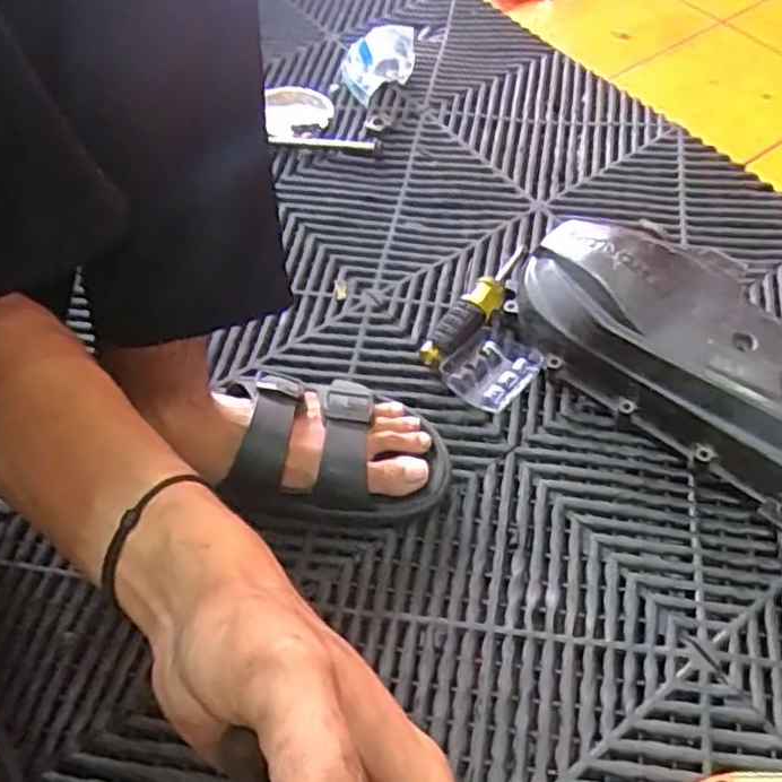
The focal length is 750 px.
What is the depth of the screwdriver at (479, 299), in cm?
67.1
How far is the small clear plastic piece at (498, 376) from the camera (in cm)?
64.3
